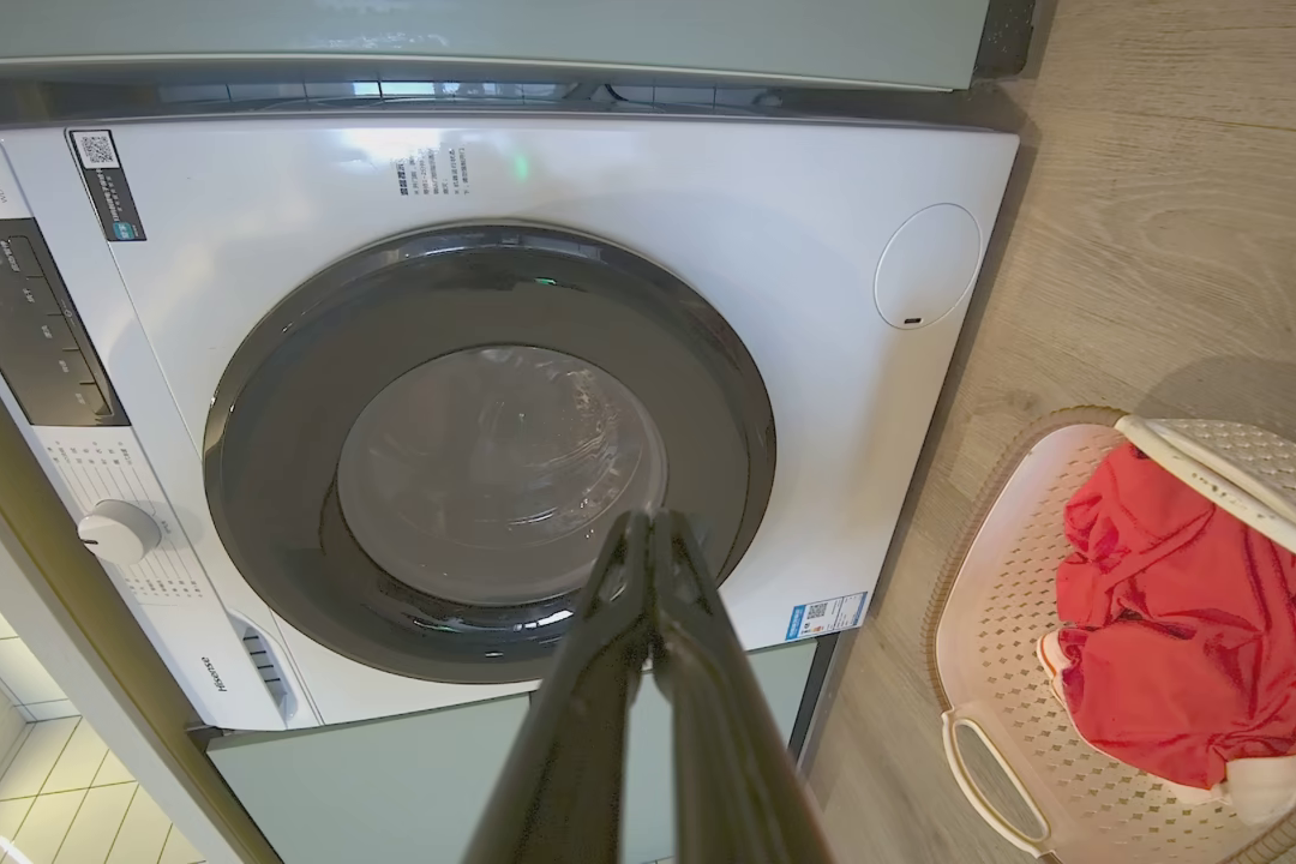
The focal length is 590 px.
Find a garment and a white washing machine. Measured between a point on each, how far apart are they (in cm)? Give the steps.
Garment: at (1221, 673), depth ≈ 34.0 cm
White washing machine: at (378, 343), depth ≈ 44.4 cm
Offset across the image ≈ 59.1 cm
Depth offset = 44.4 - 34.0 = 10.4 cm
Straight-line distance = √(offset across the image² + depth offset²) = √(59.1² + 10.4²) = 60.0 cm
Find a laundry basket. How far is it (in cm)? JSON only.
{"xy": [1109, 814], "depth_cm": 40.1}
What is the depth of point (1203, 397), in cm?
39.9
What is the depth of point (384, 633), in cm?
57.5
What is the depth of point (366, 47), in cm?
38.5
